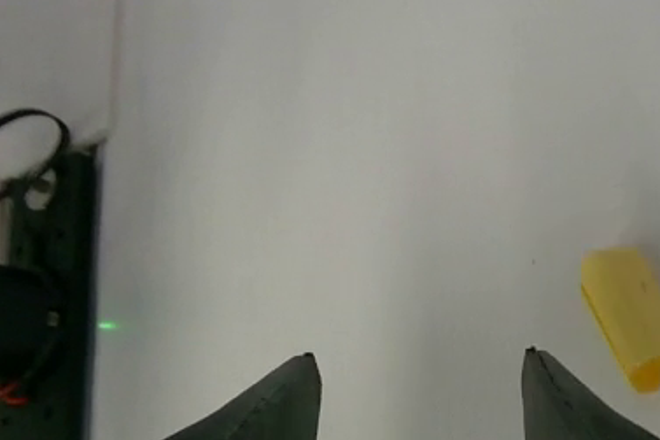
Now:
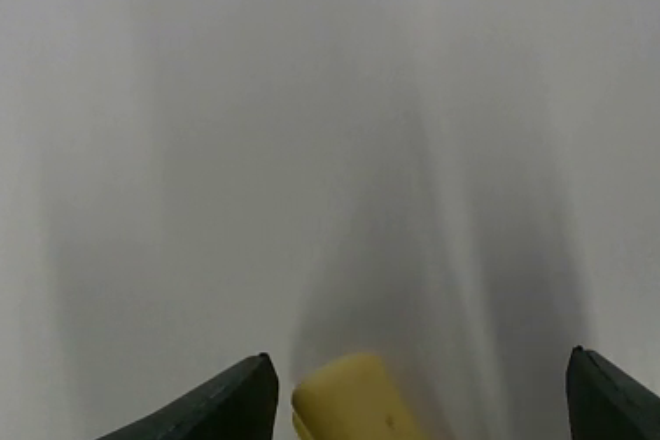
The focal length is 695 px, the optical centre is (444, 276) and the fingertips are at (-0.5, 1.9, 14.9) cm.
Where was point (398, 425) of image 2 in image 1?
[649, 287]
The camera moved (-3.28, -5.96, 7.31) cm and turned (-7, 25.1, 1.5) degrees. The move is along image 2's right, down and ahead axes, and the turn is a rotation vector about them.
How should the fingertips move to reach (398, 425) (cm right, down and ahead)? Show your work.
Match in image 1: (649, 287)
Lens distortion: small
Corrected for the turn = (649, 287) rotated by (7, -25.1, -1.5) degrees = (337, 200)
Shift in y = 200 - 425 = -225 px
Pixels from centre = 200 - 276 = -76 px
Depth = (focal length * move down - pixels from centre * move ahead) / shift = (695 * (-5.96) - (-76) * 7.31) / (-225) = (-4142.2 - (-555.56)) / (-225) = -3586.64 / (-225) = 15.9 cm
Right of the camera = (x - centre x) * depth / focal length = (398 - 444) * 15.9 / 695 = -1.1 cm
Down from the camera = (y - centre y) * depth / focal length = (425 - 276) * 15.9 / 695 = 3.4 cm
Offset = (right, down, depth) - fingertips = (-1.1, 3.4, 15.9) - (-0.5, 1.9, 14.9) = (-0.6, 1.5, 1.0) cm
Between the fingers? maybe
